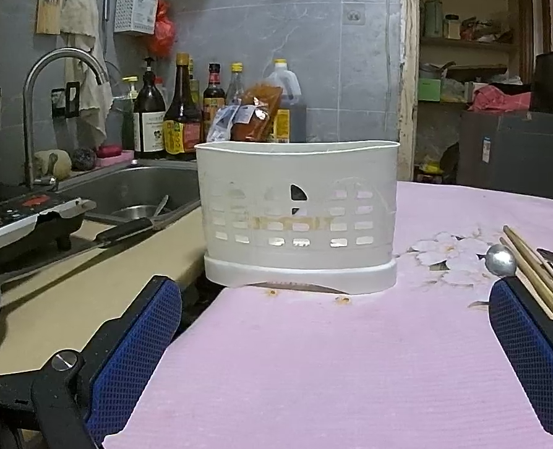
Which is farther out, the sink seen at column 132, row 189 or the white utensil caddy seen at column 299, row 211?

sink

